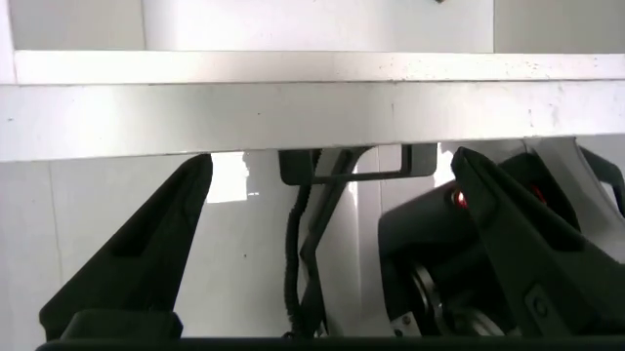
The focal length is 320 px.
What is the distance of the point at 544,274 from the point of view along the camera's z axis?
0.077m

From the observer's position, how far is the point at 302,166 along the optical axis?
219mm

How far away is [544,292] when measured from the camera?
0.256ft

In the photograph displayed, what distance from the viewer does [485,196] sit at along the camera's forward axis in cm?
10.3

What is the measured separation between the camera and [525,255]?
8.4 centimetres
